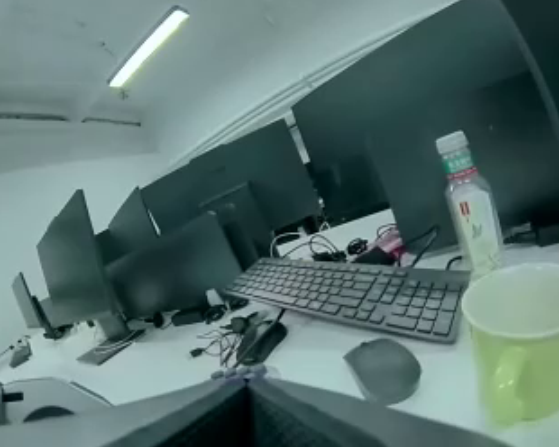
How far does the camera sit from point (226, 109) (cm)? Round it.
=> 350
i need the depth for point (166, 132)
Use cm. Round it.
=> 399
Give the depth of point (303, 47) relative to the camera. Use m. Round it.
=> 2.92
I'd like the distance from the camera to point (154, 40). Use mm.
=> 2170
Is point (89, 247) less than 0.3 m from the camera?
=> no
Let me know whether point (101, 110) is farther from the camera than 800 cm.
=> no
